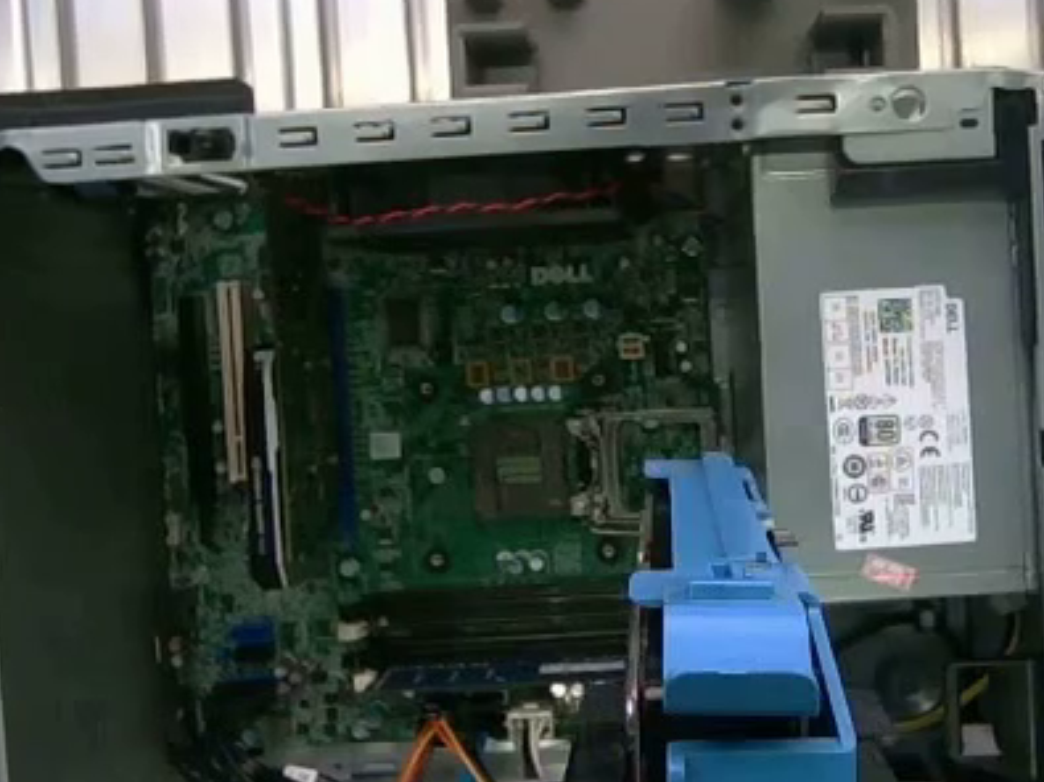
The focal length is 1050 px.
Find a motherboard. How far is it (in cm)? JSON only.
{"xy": [410, 413], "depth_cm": 45.6}
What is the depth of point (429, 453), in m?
0.457
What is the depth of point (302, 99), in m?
0.471
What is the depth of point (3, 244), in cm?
32.9
